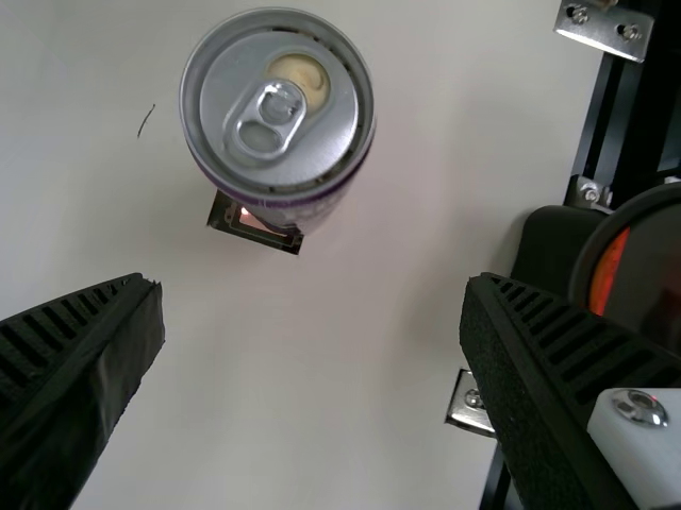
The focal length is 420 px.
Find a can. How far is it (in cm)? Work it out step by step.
Pixel: (278, 114)
Opposite edges: (197, 47), (357, 170)
Apparent span = sqrt((357 - 197)^2 + (170 - 47)^2) = 202 px
Actual span: about 5.6 cm
Depth = focal length * actual span / apparent span = 420 * 5.6 / 202 = 11.6 cm
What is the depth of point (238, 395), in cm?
26.2
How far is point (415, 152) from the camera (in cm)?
27.5
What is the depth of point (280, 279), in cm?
26.6
